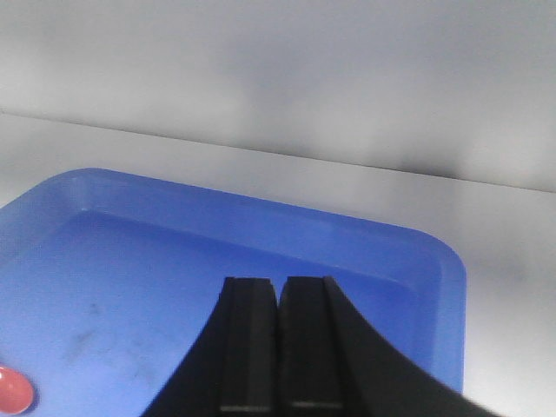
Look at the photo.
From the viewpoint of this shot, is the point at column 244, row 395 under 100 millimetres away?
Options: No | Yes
Yes
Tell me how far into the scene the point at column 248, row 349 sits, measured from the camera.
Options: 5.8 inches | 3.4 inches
3.4 inches
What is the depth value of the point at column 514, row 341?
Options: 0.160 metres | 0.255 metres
0.255 metres
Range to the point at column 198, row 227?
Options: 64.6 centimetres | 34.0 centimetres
34.0 centimetres
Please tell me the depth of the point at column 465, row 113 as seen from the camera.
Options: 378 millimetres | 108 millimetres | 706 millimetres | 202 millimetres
378 millimetres
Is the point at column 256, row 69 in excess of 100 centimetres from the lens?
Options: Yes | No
No
